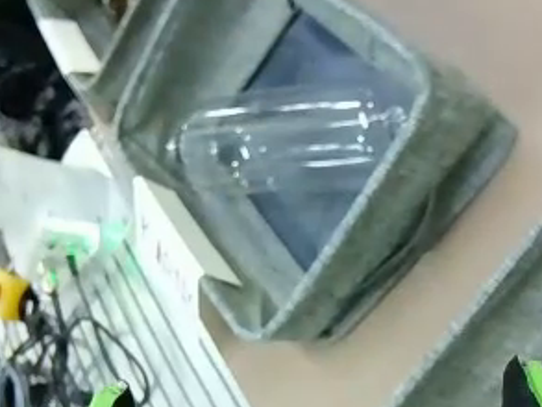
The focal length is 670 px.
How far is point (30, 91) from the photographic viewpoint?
2674 millimetres

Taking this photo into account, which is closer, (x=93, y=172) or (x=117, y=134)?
(x=117, y=134)

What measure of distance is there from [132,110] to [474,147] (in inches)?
12.44

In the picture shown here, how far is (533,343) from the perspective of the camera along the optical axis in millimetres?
370

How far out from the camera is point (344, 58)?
1.839 feet

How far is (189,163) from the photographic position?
63.9cm

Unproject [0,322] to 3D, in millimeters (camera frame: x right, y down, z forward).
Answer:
(-466, 201, 1087)

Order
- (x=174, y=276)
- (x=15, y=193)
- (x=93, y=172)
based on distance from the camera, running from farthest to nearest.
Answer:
(x=93, y=172) → (x=15, y=193) → (x=174, y=276)

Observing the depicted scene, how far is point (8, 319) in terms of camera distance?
1.018 meters

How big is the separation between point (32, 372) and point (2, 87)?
1.970 metres

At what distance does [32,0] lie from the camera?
0.838 metres

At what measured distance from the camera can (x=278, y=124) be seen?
59.7cm

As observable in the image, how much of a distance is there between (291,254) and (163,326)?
0.356 m

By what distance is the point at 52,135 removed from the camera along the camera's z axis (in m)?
2.557

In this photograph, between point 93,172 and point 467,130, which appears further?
point 93,172

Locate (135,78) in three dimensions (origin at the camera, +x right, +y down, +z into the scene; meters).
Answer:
(-0.122, -0.113, 0.595)

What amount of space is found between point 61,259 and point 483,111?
0.713 m

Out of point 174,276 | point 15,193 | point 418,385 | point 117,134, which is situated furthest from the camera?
point 15,193

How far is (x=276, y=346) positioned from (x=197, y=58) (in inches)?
10.65

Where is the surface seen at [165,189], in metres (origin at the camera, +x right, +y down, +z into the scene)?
(-0.091, -0.012, 0.581)

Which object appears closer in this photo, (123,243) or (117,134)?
(117,134)

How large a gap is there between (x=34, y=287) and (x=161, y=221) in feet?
1.789

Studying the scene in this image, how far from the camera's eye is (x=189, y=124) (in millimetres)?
638
